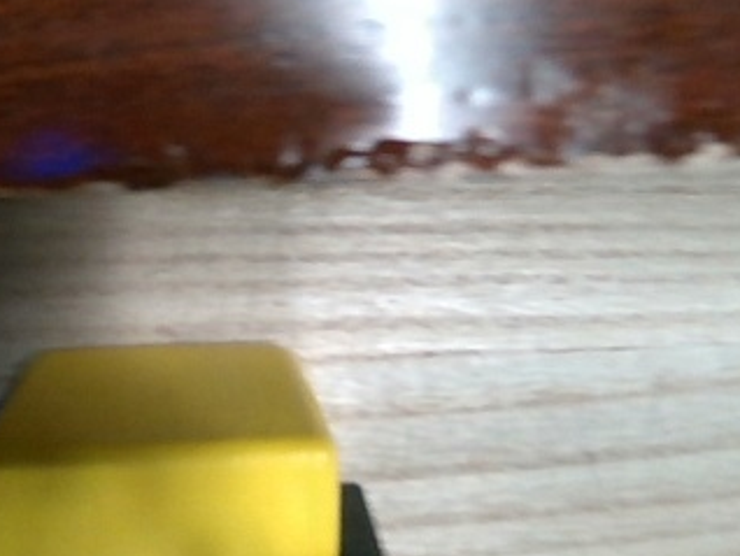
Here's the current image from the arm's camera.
Give me the depth of pixel (585, 170).
A. 9 centimetres
B. 4 centimetres
C. 6 centimetres
Answer: A
What's the depth of the pale drawer floor near (603, 389) in this frame?
A. 199 centimetres
B. 92 centimetres
C. 20 centimetres
D. 42 centimetres
Answer: C
Say the depth of the block near (157, 540).
A. 77 centimetres
B. 23 centimetres
C. 42 centimetres
D. 12 centimetres
Answer: D
Can you tell me whether pixel (326, 310) or pixel (331, 529) is closer to the camera?
A. pixel (331, 529)
B. pixel (326, 310)
Answer: A
The pale drawer floor near (603, 389) is how far from the block near (157, 540)?
A. 5 centimetres
B. 4 centimetres
C. 8 centimetres
D. 11 centimetres
Answer: D
Can you tell how far pixel (541, 252) is from the camera?
A. 19 centimetres
B. 36 centimetres
Answer: A
Which is closer to where the photo was taken from, pixel (73, 336) or pixel (662, 129)?
A. pixel (662, 129)
B. pixel (73, 336)
Answer: A
